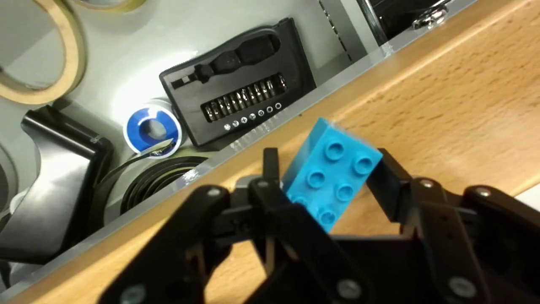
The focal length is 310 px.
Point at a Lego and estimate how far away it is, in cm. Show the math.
Pixel: (333, 175)
Endpoints: (297, 153), (356, 194)
Span in the image = sqrt((356 - 297)^2 + (194 - 153)^2) = 72 px
True span ≈ 3.5 cm
Distance from the camera = focal length * true span / span in the image = 310 * 3.5 / 72 = 15.1 cm
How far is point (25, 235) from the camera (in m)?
0.31
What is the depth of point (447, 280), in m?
0.07
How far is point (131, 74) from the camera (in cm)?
31.3
